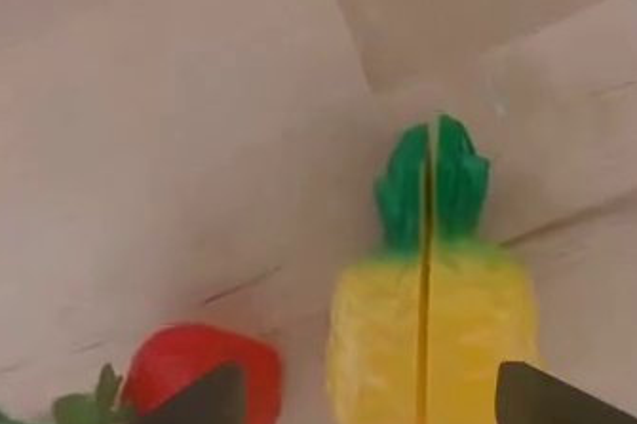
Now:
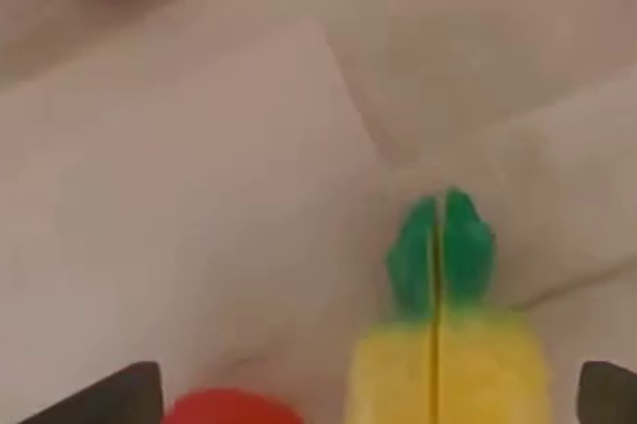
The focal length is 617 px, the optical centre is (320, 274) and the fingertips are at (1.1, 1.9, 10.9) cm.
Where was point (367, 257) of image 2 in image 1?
[354, 186]
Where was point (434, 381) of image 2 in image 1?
[423, 318]
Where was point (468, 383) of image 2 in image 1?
[460, 322]
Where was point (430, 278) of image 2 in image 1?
[422, 213]
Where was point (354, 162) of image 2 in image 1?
[342, 84]
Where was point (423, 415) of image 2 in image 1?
[411, 355]
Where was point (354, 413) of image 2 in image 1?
[338, 350]
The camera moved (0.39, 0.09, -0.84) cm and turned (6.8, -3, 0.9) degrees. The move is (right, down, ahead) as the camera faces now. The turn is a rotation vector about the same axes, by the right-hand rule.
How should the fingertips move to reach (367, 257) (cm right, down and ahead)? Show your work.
In image 1: (354, 186)
Lens distortion: small
With the camera's turn undone = (354, 186) rotated by (-6.8, 3, -0.9) degrees = (385, 259)
Parallax in x = 385 - 367 = 18 px
Pixels from centre = 385 - 320 = 65 px
Depth = (focal length * move right - pixels from centre * move ahead) / parallax = (617 * 0.39 - 65 * (-0.84)) / 18 = (240.63 - (-54.6)) / 18 = 295.23 / 18 = 16.4 cm
Right of the camera = (x - centre x) * depth / focal length = (367 - 320) * 16.4 / 617 = 1.2 cm
Down from the camera = (y - centre y) * depth / focal length = (257 - 274) * 16.4 / 617 = -0.5 cm
Offset = (right, down, depth) - fingertips = (1.2, -0.5, 16.4) - (1.1, 1.9, 10.9) = (0.1, -2.4, 5.5) cm
If I closed now, would that point be between the fingertips? no
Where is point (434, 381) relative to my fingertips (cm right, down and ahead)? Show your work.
In image 1: (423, 318)
Lens distortion: small
With the camera's turn undone = (423, 318) rotated by (-6.8, 3, -0.9) degrees = (460, 392)
Parallax in x = 460 - 434 = 26 px
Pixels from centre = 460 - 320 = 140 px
Depth = (focal length * move right - pixels from centre * move ahead) / parallax = (617 * 0.39 - 140 * (-0.84)) / 26 = (240.63 - (-117.6)) / 26 = 358.23 / 26 = 13.8 cm
Right of the camera = (x - centre x) * depth / focal length = (434 - 320) * 13.8 / 617 = 2.5 cm
Down from the camera = (y - centre y) * depth / focal length = (381 - 274) * 13.8 / 617 = 2.4 cm
Offset = (right, down, depth) - fingertips = (2.5, 2.4, 13.8) - (1.1, 1.9, 10.9) = (1.4, 0.5, 2.9) cm
If I closed now, would that point be between the fingertips? no
